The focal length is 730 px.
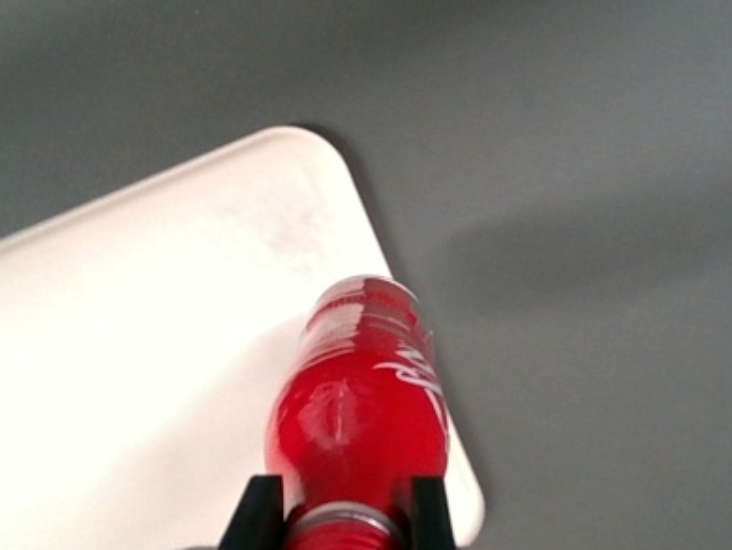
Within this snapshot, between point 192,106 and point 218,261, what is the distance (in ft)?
0.275

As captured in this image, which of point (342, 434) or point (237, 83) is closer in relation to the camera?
point (342, 434)

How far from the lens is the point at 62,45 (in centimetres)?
37.7

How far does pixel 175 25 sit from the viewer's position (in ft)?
1.227

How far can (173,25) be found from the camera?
374 millimetres

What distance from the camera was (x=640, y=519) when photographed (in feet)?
1.379

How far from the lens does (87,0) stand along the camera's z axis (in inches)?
14.67

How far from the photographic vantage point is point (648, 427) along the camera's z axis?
0.409 m

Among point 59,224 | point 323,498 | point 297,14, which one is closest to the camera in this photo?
point 323,498

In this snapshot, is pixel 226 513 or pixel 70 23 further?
pixel 226 513

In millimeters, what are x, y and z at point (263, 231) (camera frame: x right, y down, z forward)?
(-55, -23, 392)

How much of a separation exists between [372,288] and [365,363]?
8.1cm

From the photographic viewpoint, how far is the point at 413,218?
390 mm

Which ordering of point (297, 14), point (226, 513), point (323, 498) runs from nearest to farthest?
1. point (323, 498)
2. point (297, 14)
3. point (226, 513)

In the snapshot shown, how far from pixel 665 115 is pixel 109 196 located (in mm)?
299

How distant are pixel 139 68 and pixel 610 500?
1.169ft

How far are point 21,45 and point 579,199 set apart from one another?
0.999 ft

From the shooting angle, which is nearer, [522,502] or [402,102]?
[402,102]

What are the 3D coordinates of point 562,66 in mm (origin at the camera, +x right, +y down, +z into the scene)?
(102, -109, 373)

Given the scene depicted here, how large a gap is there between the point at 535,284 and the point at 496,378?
0.189ft

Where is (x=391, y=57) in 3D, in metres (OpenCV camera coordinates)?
(0.013, -0.113, 0.374)

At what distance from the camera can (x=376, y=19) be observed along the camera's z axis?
1.216 ft

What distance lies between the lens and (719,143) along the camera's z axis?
0.378 metres
